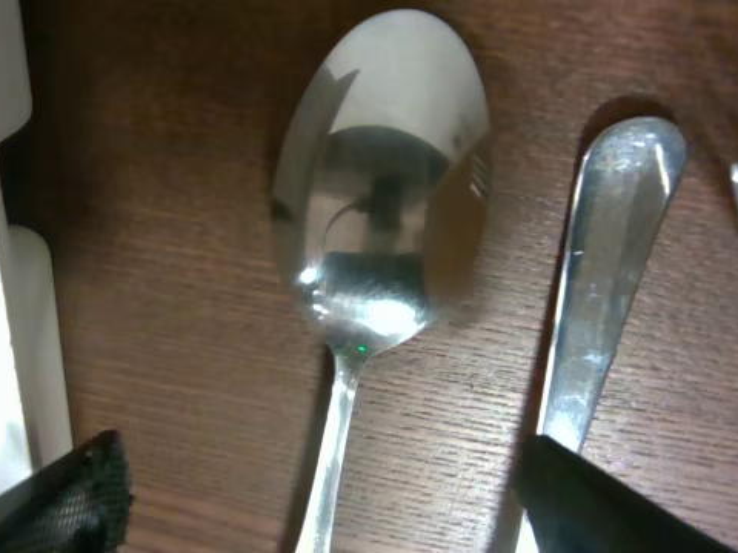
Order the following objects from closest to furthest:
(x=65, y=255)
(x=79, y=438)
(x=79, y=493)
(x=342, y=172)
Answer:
(x=79, y=493)
(x=342, y=172)
(x=65, y=255)
(x=79, y=438)

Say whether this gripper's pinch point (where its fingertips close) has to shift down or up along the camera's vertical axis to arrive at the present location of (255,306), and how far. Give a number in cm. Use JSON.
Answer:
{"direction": "up", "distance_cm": 2.7}

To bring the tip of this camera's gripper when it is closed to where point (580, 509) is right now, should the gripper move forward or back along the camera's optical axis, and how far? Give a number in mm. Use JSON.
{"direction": "back", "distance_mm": 19}

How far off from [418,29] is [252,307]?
0.230ft

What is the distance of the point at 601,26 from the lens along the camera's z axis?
0.10 m

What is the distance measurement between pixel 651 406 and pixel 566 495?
0.193 ft

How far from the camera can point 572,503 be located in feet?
0.26

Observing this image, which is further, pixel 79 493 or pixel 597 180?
pixel 597 180

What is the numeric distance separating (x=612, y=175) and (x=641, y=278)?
0.081ft

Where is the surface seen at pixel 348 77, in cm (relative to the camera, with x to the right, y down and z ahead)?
(-0.4, -3.8, 9.4)

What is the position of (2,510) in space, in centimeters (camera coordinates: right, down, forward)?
(-4.7, 3.0, 5.9)

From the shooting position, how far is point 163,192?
0.11m

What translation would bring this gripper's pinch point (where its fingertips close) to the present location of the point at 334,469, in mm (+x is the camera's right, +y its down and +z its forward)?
(0, 17, 39)

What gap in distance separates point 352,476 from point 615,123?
106 millimetres

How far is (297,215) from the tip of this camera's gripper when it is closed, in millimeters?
47

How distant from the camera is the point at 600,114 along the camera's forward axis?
3.98 inches

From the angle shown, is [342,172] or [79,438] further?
[79,438]

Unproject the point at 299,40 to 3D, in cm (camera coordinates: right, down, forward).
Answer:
(-1.4, -4.7, 9.7)

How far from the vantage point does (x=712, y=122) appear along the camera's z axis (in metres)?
0.10

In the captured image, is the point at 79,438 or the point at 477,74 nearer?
the point at 477,74

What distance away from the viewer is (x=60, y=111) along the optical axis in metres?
0.10

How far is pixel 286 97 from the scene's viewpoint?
0.331ft

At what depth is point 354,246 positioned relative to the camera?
0.10 m

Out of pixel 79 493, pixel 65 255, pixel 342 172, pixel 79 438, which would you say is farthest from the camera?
pixel 79 438

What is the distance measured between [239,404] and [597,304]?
3.55 inches

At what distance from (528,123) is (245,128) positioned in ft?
0.19

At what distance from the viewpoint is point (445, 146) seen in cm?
9.6
